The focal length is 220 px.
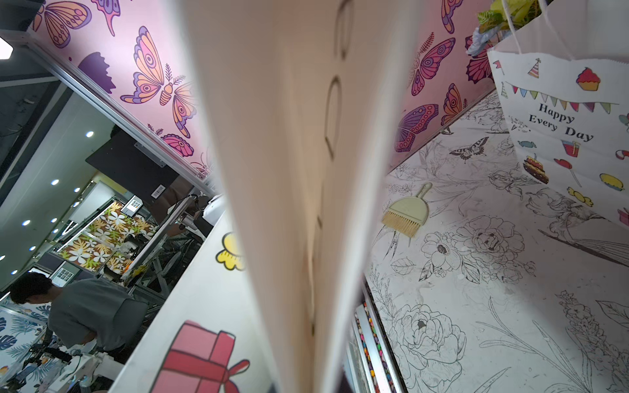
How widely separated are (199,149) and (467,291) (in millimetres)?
796

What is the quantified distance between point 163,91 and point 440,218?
825 mm

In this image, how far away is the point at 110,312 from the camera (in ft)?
6.55

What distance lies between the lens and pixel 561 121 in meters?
0.30

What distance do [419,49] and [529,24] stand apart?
39.3 centimetres

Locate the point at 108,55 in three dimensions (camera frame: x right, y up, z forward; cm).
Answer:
(-54.3, 34.6, 59.6)

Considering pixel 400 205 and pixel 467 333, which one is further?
pixel 400 205

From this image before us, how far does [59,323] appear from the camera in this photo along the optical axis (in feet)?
6.03

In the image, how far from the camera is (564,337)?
0.30m

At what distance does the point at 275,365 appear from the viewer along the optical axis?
2.45 inches

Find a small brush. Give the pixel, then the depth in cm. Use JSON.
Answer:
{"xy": [406, 210], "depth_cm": 61.3}

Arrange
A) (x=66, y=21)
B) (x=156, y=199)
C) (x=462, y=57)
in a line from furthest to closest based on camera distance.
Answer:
(x=156, y=199)
(x=462, y=57)
(x=66, y=21)

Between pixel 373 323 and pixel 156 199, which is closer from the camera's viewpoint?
pixel 373 323

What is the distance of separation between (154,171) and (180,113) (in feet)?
0.91

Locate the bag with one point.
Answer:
(300, 170)

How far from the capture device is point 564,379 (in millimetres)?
281

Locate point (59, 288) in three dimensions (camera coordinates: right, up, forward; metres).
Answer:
(-2.148, -0.769, 1.898)

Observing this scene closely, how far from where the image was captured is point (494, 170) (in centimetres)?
51.1

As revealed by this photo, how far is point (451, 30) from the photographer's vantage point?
25.78 inches
